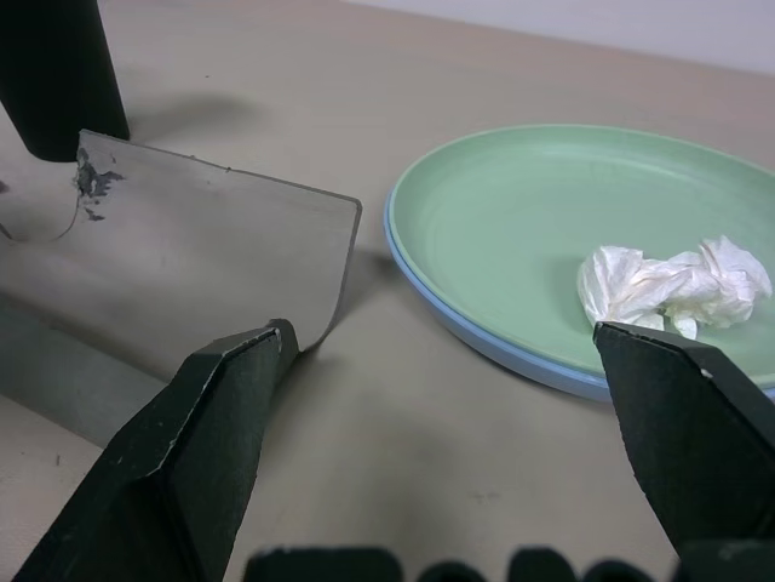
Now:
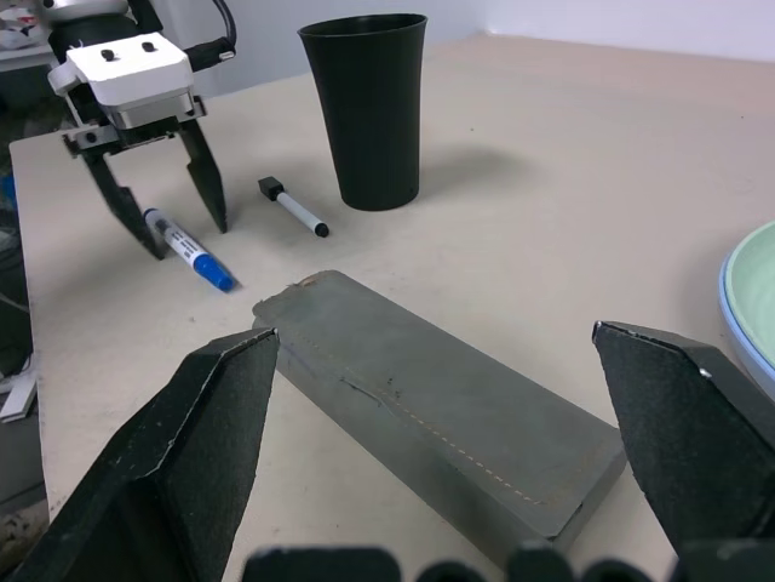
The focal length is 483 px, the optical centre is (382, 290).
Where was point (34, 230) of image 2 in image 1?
out of view
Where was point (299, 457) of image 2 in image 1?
out of view
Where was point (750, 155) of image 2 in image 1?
[454, 106]
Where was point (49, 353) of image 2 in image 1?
out of view
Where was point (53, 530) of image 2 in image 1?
on the gripper
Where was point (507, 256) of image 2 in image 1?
hidden
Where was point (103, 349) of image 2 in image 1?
out of view
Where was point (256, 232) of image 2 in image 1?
out of view
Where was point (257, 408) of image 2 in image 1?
on the gripper
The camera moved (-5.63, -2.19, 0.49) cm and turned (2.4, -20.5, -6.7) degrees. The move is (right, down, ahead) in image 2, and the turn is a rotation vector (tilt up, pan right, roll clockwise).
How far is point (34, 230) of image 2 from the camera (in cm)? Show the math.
Match in image 1: out of view, so can't triangulate
Depth by eye ≈ 36.1 cm
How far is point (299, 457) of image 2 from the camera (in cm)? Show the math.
Match in image 1: out of view, so can't triangulate
Depth by eye ≈ 18.3 cm
